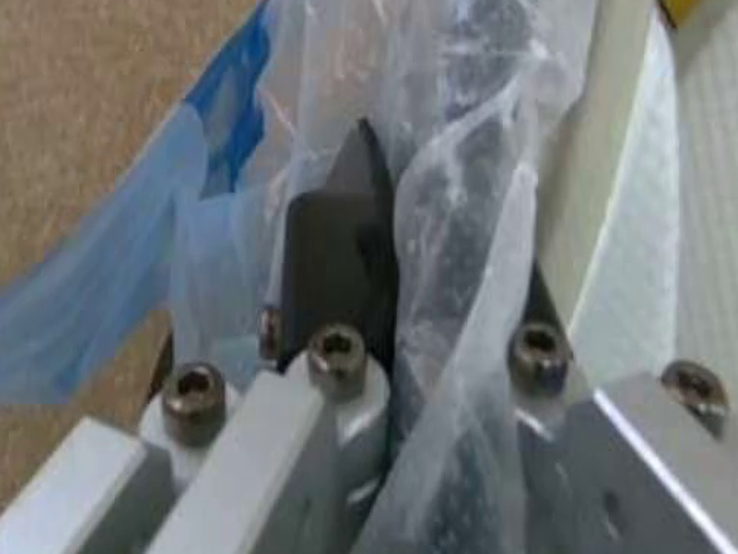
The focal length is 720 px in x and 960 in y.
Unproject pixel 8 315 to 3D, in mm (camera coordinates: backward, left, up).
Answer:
(-316, 163, -13)

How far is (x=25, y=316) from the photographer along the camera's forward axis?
31.9 centimetres

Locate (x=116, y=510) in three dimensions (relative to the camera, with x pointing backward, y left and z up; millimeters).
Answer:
(-77, 27, -19)

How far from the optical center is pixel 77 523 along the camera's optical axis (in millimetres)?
73

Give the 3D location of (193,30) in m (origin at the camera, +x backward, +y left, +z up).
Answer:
(-0.402, 0.102, 0.107)

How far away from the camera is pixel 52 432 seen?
323mm

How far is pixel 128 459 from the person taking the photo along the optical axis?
81mm

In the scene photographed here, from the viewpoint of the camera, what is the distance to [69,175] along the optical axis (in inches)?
13.76

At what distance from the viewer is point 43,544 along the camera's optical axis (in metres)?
0.071

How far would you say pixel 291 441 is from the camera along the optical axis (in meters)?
0.084

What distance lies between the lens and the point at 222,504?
7.6 cm

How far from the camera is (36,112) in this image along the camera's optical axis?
354 mm
